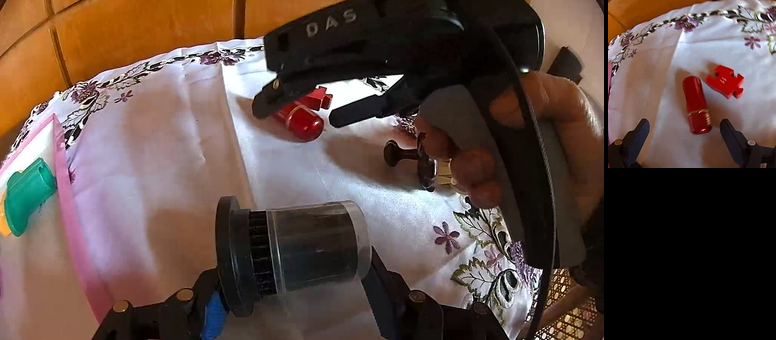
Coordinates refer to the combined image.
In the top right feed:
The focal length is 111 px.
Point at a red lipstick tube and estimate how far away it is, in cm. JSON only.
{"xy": [696, 104], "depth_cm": 12.2}
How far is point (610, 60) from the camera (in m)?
0.314
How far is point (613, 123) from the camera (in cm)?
19.0
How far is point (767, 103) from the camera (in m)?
0.105
